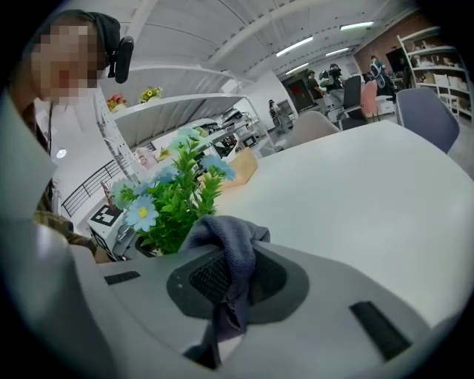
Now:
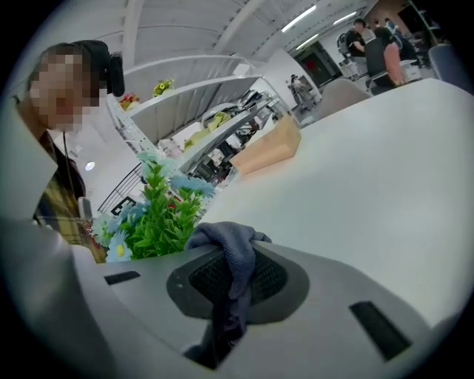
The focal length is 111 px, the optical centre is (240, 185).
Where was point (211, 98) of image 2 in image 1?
[194, 110]
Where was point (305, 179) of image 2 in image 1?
[245, 204]
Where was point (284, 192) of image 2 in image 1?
[230, 213]
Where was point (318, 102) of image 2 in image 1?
[293, 128]
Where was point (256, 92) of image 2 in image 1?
[238, 112]
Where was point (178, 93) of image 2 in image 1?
[163, 104]
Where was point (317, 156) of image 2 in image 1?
[260, 187]
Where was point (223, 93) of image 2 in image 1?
[207, 107]
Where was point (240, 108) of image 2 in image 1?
[219, 125]
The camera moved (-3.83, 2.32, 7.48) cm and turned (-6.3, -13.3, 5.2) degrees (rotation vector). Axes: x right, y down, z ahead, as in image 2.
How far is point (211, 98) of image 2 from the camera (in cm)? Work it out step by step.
Match in image 1: (194, 110)
Lens distortion: too large to triangulate
Depth ≈ 108.5 cm
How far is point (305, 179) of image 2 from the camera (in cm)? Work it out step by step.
Match in image 1: (245, 204)
Lens distortion: too large to triangulate
Depth ≈ 17.8 cm
